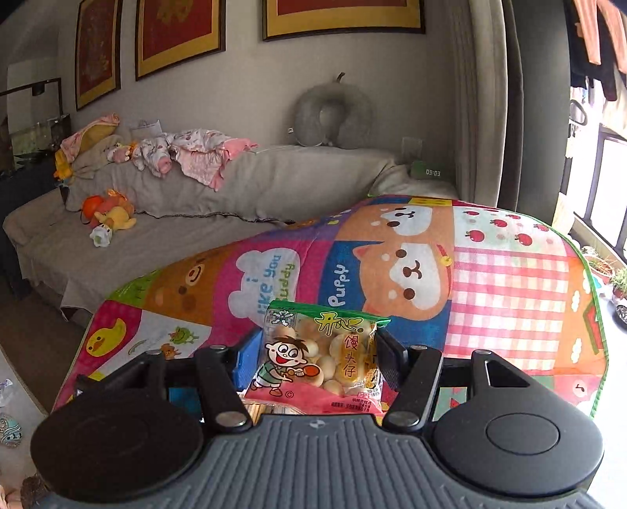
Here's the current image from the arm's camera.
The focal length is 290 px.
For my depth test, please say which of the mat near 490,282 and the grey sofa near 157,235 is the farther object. grey sofa
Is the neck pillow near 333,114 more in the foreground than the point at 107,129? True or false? True.
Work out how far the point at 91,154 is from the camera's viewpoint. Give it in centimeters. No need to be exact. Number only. 139
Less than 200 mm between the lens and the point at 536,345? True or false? False.
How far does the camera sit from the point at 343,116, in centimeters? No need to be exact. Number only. 103
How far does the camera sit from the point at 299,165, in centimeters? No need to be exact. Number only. 103
